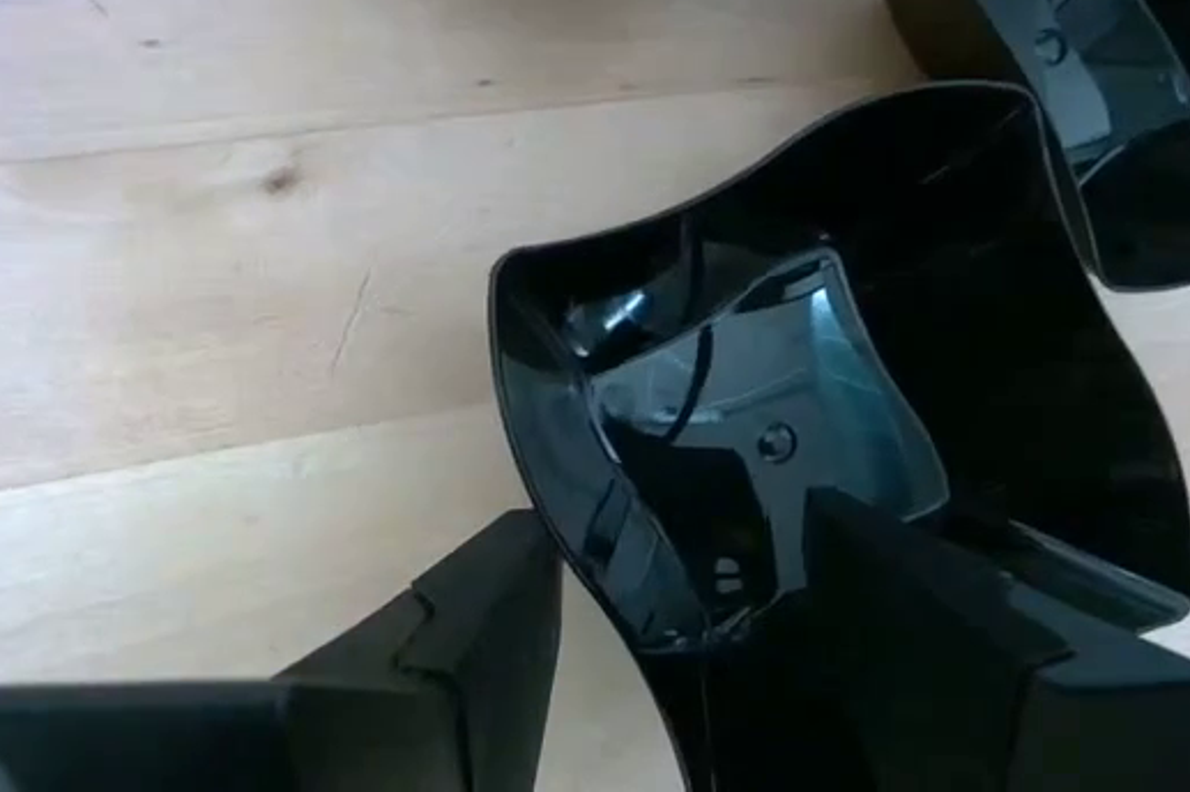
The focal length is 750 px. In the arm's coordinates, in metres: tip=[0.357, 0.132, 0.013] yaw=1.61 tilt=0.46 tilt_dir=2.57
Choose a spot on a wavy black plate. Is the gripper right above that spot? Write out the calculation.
Wavy black plate: at (855, 401)
Where the gripper would land: (649, 504)
Offset right in the image ~ 0.037 m
Offset up in the image ~ 0.017 m
Image right, in the arm's axes = (cos(yaw), sin(yaw)) = (cos(1.61), sin(1.61)) = (-0.039, 0.999)
Image up, in the arm's axes = (-sin(yaw), cos(yaw)) = (-0.999, -0.039)
Move = offset right * image right + offset up * image up = 0.037 * (-0.039, 0.999) + 0.017 * (-0.999, -0.039) = (-0.018, 0.036) m
Target = tip + move = (0.357, 0.132) + (-0.018, 0.036) = (0.339, 0.168) m
Distance to move = sqrt((-0.018)**2 + 0.036**2) = 0.040 m
Lined up (within 0.02 m)? 0.040 >= 0.02, so no
